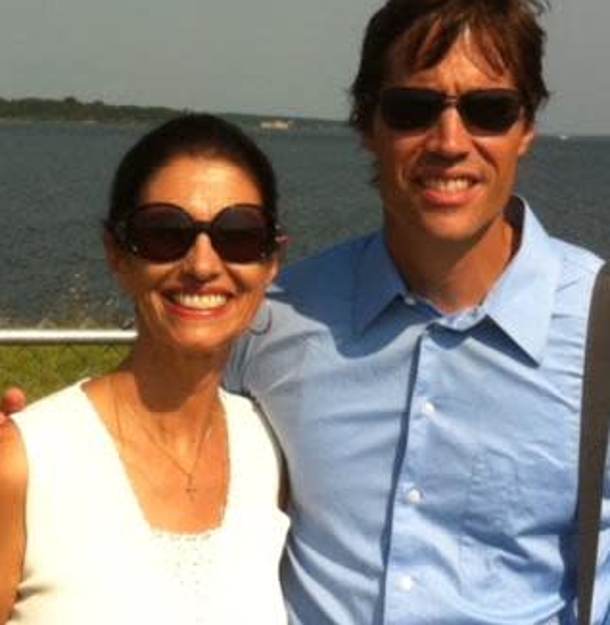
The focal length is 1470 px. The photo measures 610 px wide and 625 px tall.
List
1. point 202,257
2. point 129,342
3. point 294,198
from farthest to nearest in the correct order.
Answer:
point 294,198 → point 129,342 → point 202,257

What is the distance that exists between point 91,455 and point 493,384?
0.69 metres

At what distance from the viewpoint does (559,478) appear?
252cm

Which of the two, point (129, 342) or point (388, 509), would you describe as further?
point (129, 342)

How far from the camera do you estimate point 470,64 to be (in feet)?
8.21

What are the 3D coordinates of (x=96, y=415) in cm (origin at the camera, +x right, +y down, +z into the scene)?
(-34, 17, 242)

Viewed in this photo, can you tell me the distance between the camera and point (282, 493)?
268 centimetres

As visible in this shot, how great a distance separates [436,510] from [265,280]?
1.61ft

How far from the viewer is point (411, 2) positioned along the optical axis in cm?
252

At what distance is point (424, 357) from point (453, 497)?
244 millimetres

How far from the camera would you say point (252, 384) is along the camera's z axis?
2748 millimetres

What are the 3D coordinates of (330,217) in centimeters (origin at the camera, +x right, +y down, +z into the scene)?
(67, -246, 3815)

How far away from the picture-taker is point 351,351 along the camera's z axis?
8.63 feet

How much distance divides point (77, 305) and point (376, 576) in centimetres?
1386

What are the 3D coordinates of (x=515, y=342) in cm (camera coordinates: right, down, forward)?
(36, 5, 252)

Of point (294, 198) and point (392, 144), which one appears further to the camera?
point (294, 198)

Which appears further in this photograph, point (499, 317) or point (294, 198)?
point (294, 198)

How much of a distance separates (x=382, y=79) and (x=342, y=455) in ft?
2.17

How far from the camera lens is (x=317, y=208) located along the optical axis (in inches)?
1741

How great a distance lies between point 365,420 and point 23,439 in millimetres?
613

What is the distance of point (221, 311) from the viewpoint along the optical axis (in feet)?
8.16

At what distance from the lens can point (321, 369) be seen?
264 cm

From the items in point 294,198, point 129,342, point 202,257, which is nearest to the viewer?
point 202,257
